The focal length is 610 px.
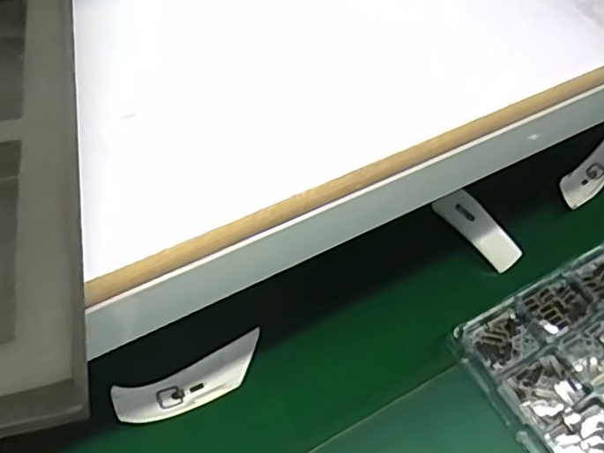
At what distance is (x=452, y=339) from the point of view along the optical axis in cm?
74.7

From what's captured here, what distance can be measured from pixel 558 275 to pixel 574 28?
496 mm

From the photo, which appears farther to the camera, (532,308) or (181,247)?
(532,308)

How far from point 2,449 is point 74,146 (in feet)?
1.465

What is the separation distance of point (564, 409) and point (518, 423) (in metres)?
0.066

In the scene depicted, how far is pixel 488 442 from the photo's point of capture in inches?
26.80

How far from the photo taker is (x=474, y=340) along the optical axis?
0.752m

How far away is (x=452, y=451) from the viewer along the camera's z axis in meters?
0.673

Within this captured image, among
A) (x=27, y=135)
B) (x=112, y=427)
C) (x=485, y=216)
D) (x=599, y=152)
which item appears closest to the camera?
(x=27, y=135)

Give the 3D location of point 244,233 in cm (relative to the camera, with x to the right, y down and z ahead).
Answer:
(-2.8, 0.3, 29.3)

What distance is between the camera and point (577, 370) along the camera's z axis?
2.426 ft

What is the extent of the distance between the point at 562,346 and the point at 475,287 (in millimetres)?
146

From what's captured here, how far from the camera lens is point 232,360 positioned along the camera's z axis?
0.725m

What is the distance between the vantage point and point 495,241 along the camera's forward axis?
844mm

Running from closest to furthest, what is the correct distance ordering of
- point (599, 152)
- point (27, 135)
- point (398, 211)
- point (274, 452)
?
point (27, 135) → point (398, 211) → point (274, 452) → point (599, 152)

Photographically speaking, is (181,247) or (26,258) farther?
(181,247)

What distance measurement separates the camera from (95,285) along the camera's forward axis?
26.5cm

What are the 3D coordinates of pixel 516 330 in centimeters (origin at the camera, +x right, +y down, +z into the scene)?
(26.9, 13.1, 76.5)

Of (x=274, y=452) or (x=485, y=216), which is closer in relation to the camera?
(x=274, y=452)

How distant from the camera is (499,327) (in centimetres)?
76.4

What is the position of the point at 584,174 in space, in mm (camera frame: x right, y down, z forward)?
(450, -82, 970)

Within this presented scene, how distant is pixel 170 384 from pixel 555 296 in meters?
0.507
